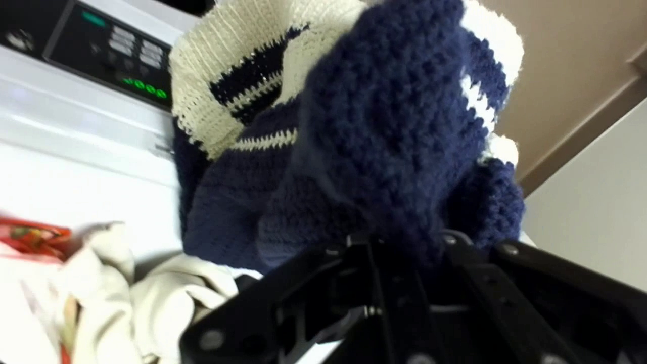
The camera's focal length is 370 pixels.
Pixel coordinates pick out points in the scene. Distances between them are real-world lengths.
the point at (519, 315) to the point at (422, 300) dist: 2.1 centimeters.
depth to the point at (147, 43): 49.0 centimeters.
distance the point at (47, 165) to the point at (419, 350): 41.6 centimeters.
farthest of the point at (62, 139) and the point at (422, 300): The point at (62, 139).
